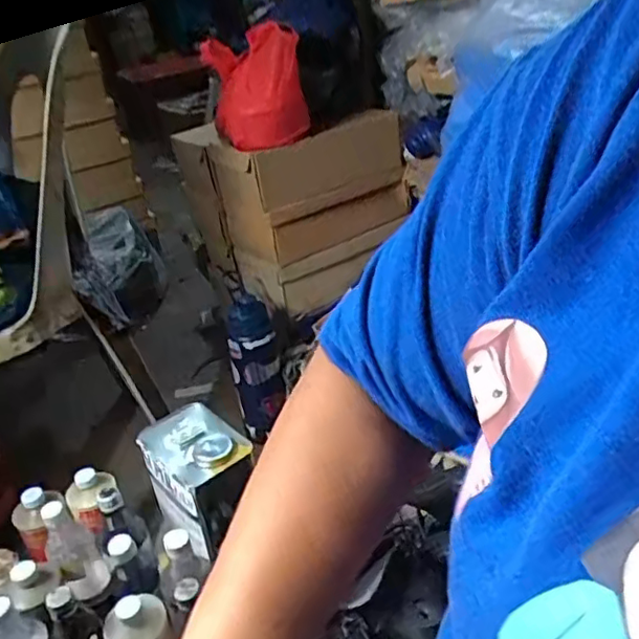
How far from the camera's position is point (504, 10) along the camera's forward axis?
28.08 inches

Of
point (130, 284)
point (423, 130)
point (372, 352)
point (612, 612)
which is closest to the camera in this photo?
point (612, 612)

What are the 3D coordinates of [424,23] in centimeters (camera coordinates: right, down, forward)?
(17.2, -48.3, 103.1)

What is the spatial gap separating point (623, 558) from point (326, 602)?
0.195m

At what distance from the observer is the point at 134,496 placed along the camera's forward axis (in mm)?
1279

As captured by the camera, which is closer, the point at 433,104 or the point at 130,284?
the point at 433,104

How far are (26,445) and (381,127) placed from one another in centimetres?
104.1

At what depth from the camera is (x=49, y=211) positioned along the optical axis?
29.88 inches

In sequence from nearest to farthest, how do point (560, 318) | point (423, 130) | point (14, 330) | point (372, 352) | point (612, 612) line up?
point (612, 612)
point (560, 318)
point (372, 352)
point (14, 330)
point (423, 130)

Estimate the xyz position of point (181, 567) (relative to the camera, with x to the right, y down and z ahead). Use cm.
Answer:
(-17.2, 31.0, 79.2)

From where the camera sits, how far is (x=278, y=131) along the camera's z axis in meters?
1.047

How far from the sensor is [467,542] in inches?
8.33

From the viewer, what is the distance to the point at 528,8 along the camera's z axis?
0.686 meters

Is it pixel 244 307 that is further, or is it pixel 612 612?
pixel 244 307

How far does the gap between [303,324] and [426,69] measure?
516 millimetres

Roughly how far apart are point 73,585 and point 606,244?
91.9 centimetres

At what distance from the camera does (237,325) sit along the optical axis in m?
1.084

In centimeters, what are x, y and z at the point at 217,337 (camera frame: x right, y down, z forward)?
(-25.1, 4.5, 155.4)

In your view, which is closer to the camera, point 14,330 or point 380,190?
point 14,330

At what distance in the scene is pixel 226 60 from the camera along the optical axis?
1006mm

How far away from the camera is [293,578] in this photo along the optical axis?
31.8 centimetres

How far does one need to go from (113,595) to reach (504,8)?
3.079ft

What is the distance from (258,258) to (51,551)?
59.7 cm
